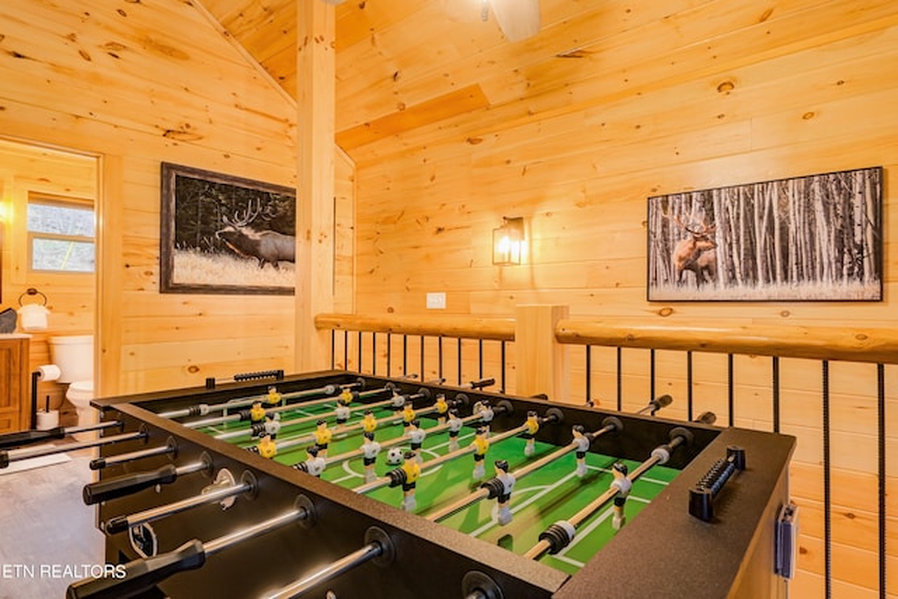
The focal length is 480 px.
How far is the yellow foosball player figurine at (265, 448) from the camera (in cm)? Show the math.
Endpoints: (258, 440), (275, 455)
True size ≈ 4.6 cm
Size in pixels = √((275 − 258)² + (455 − 440)²) = 23 px
Depth = focal length × true size ÷ size in pixels = 480 × 4.6 ÷ 23 = 96.0 cm
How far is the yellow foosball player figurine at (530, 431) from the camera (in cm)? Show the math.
Endpoints: (532, 410), (527, 457)
True size ≈ 11.4 cm
Size in pixels = √((532 − 527)² + (457 − 410)²) = 47 px
Depth = focal length × true size ÷ size in pixels = 480 × 11.4 ÷ 47 = 116.4 cm
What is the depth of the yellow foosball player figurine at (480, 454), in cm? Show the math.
Endpoints: (480, 426), (481, 479)
True size ≈ 10.8 cm
Size in pixels = √((481 − 480)² + (479 − 426)²) = 53 px
Depth = focal length × true size ÷ size in pixels = 480 × 10.8 ÷ 53 = 97.8 cm
